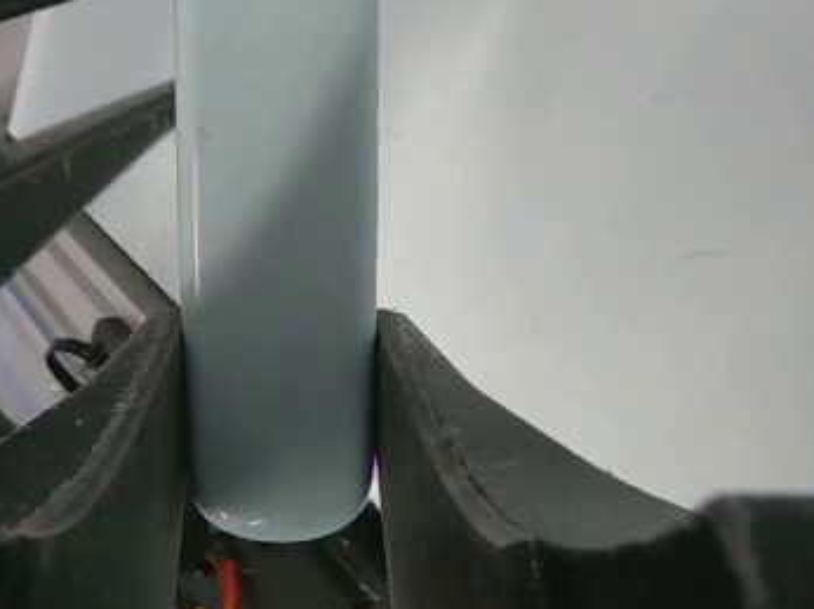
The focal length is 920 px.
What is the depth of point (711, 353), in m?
0.249
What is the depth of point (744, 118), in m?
0.242
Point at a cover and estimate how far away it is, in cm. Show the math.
Position in the image: (276, 128)
Opposite edges: (177, 132), (375, 132)
Span in the image = 375 - 177 = 198 px
Physical span ≈ 2.7 cm
Distance = focal length · physical span / span in the image = 920 · 2.7 / 198 = 12.5 cm
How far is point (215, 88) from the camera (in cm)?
12.6
